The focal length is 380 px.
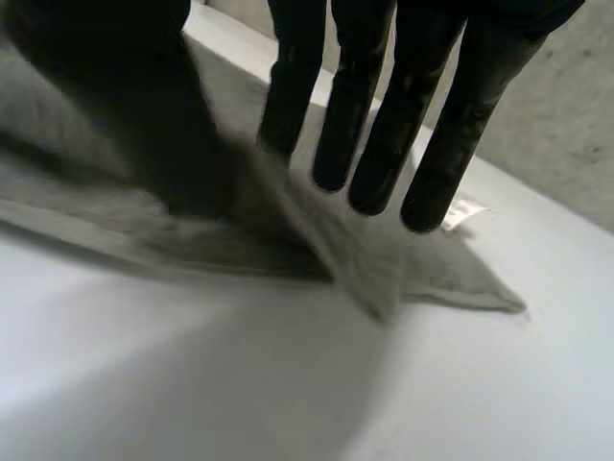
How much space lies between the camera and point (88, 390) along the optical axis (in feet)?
0.294

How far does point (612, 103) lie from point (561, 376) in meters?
0.447

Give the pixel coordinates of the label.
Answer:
(465, 212)

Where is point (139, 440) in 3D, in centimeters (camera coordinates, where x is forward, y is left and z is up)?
(8.5, 3.7, -4.8)

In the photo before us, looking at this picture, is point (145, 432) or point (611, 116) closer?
point (145, 432)

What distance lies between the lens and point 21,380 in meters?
0.085

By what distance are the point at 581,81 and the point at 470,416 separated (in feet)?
1.686

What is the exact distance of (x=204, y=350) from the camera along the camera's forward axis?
0.355ft

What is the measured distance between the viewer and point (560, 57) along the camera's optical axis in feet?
1.564

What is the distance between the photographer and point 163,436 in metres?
0.087

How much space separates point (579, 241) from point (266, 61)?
451 mm

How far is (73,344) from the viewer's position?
97 mm

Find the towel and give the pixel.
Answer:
(422, 270)

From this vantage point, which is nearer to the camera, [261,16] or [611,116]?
[611,116]

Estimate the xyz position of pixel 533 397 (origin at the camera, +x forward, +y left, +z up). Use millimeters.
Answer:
(147, -90, -66)

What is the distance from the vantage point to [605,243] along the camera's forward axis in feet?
1.358

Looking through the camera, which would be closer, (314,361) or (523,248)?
(314,361)

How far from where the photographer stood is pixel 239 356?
4.33 inches
